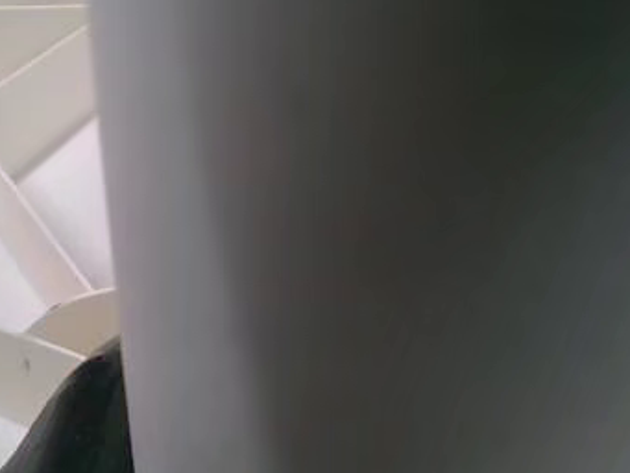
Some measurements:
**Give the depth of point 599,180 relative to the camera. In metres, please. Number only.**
0.048

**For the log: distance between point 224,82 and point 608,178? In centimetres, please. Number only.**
2.5

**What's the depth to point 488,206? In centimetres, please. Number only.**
4.9

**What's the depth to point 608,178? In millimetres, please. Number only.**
48

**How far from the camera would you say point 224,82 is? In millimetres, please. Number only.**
49

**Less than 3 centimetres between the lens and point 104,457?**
No

